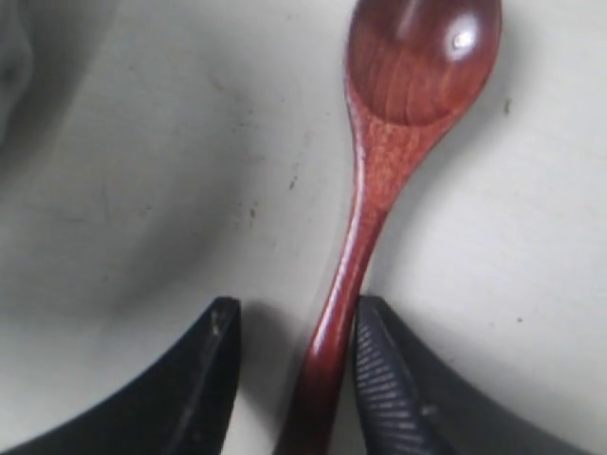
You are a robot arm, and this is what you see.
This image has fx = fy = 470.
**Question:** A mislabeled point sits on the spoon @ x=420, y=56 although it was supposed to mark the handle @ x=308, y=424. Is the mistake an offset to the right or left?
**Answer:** right

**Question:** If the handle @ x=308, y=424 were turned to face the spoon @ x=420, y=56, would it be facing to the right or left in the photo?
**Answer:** right

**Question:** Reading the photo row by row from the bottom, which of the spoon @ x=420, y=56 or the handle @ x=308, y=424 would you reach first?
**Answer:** the handle

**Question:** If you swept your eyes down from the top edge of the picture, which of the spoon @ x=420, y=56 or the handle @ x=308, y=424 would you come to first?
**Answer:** the spoon

